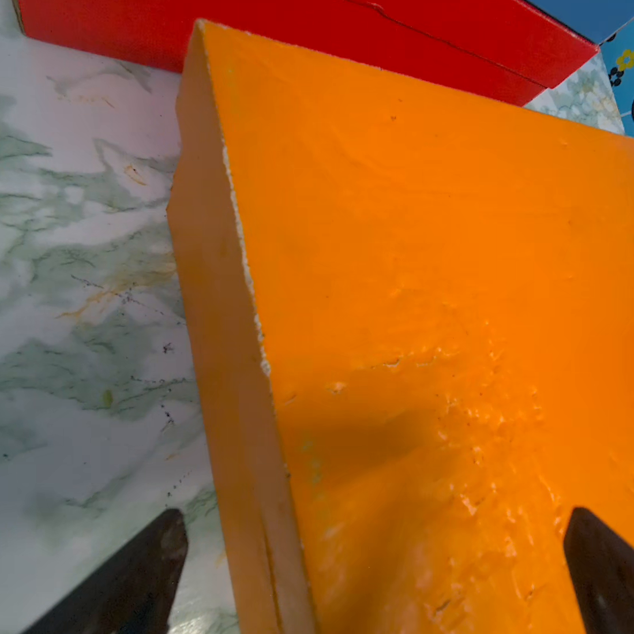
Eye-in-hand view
| the red shoebox relative offset (hand frame) | 0.057 meters right, 0.121 meters up, 0.225 meters forward. |
